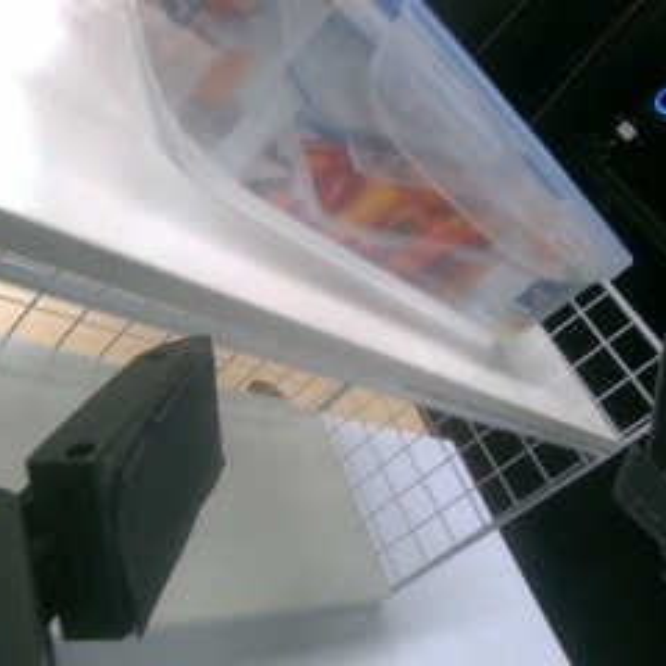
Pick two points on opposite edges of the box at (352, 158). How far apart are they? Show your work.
Physical size: about 6.4 cm
Edges: (283, 218), (469, 60)
Apparent size = sqrt((469 - 283)^2 + (218 - 60)^2) = 244 px
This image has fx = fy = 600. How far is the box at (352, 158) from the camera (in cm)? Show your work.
Depth = focal length * physical size / apparent size = 600 * 6.4 / 244 = 15.7 cm
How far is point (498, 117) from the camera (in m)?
0.164
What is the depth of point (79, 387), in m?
0.326
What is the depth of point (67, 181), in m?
0.118
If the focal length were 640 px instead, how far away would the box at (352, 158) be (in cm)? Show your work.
Depth = focal length * physical size / apparent size = 640 * 6.4 / 244 = 16.8 cm
